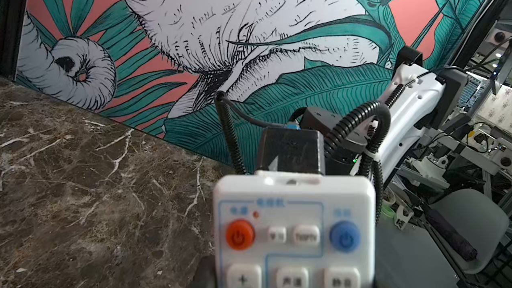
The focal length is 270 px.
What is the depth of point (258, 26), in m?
0.668
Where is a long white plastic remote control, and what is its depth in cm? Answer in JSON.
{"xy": [292, 222], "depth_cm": 7.1}
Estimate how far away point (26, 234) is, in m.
0.364
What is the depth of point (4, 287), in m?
0.310
